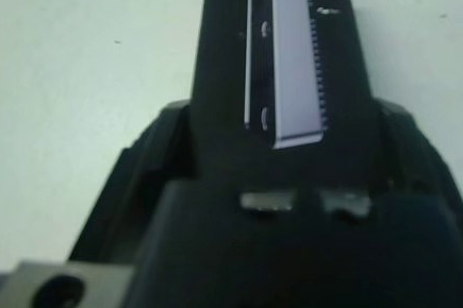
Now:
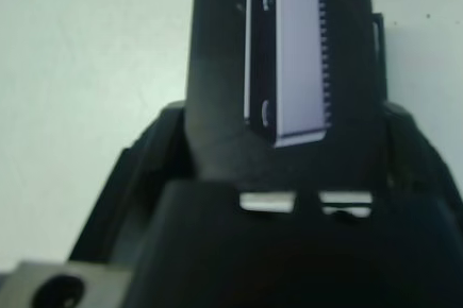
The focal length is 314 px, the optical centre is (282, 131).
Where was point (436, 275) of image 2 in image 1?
on the gripper
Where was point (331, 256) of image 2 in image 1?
on the gripper
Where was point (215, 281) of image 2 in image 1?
on the gripper
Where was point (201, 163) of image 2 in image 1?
moved
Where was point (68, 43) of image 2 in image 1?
out of view
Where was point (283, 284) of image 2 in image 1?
on the gripper
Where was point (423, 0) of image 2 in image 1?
out of view
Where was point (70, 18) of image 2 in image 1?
out of view
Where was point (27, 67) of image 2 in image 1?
out of view
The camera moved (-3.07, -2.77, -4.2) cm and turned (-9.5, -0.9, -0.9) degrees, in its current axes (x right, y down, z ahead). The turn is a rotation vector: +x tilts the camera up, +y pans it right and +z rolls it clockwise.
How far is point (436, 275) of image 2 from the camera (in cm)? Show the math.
Match in image 1: it moves with the camera, so can't triangulate
Estimated depth ≈ 4.8 cm
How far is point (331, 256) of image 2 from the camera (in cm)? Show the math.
Match in image 1: it moves with the camera, so can't triangulate
Estimated depth ≈ 4.9 cm
